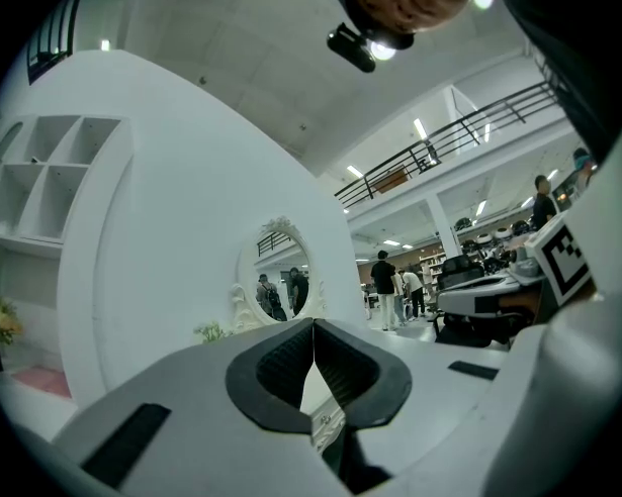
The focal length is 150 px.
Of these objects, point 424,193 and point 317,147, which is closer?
point 424,193

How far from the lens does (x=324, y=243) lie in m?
1.256

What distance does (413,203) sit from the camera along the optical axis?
250.9 cm

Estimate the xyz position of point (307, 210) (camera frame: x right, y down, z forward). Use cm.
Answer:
(-2.5, -31.9, 126.0)

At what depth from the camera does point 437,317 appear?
3.724 feet

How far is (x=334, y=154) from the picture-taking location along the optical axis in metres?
4.310

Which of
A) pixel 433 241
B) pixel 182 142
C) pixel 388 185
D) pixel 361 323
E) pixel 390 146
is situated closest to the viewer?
pixel 182 142

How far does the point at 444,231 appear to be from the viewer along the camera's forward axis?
203.7 cm

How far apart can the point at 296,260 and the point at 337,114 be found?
4483mm

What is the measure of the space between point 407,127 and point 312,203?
4.495 meters

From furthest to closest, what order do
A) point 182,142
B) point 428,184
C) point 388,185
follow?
point 388,185, point 428,184, point 182,142

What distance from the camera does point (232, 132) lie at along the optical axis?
0.950m

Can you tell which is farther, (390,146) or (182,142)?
(390,146)

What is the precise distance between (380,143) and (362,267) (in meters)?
4.151

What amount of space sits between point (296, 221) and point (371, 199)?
2.585m

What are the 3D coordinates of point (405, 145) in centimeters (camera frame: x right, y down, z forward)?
(289.4, -314.2, 375.4)

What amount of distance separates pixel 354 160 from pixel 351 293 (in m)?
4.529

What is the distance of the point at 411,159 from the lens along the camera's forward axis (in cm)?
278.2

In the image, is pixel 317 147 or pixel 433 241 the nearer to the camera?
pixel 317 147

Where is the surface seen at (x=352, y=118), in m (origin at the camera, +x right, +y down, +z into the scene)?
(1.148, -3.553, 3.369)

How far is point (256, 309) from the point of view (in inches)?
27.92

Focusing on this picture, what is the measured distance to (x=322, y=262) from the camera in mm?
1173

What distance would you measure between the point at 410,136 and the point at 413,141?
0.211 metres
